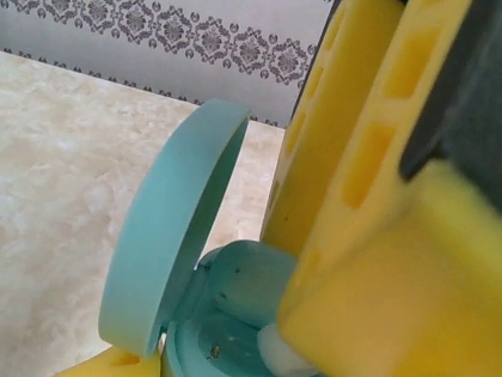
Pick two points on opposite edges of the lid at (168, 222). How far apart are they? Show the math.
Actual size: about 4.7 cm
Opposite edges: (120, 346), (216, 99)
Size in pixels = sqrt((216 - 120)^2 + (346 - 99)^2) = 265 px
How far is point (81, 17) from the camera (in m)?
0.718
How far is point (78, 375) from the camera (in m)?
0.072
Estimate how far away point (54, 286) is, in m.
0.370
